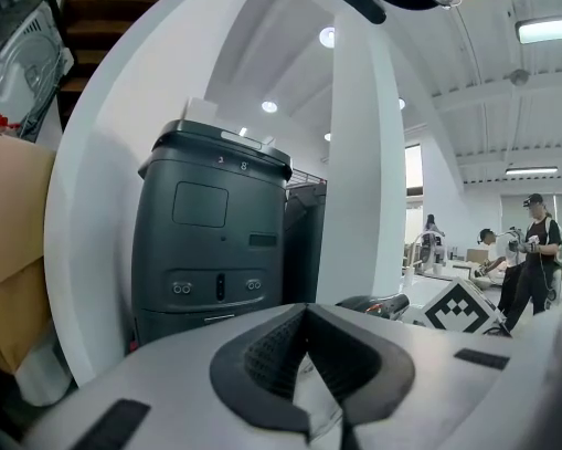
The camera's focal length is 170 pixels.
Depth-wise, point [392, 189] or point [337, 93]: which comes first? point [392, 189]
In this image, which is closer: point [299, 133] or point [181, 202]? point [181, 202]
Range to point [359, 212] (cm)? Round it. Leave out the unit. 49
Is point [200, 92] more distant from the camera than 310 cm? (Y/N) N
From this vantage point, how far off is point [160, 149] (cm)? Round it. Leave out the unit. 45
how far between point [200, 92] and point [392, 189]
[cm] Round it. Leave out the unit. 267
